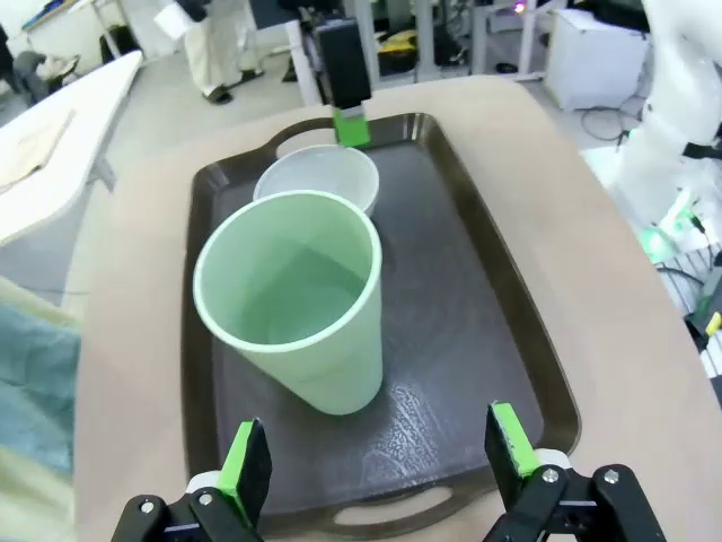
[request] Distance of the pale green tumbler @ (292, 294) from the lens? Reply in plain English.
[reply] The distance from the camera to the pale green tumbler @ (292, 294) is 10.5 in.
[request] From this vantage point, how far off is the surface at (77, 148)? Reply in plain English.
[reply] The distance between the lens and the surface at (77, 148) is 24.2 in.
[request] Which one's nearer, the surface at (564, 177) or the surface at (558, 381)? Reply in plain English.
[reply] Between the surface at (564, 177) and the surface at (558, 381), the one that comes first in depth is the surface at (558, 381).
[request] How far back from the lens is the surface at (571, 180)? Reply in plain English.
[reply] The camera depth at the surface at (571, 180) is 16.0 in.
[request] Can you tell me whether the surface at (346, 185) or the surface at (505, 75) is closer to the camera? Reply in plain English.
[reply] The surface at (346, 185) and the surface at (505, 75) differ in depth, and the closer of them is the surface at (346, 185).
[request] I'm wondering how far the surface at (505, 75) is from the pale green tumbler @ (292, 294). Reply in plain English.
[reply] Taking depth into account, the pale green tumbler @ (292, 294) and the surface at (505, 75) are 90.1 in apart.
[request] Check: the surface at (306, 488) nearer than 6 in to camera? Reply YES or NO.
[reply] NO
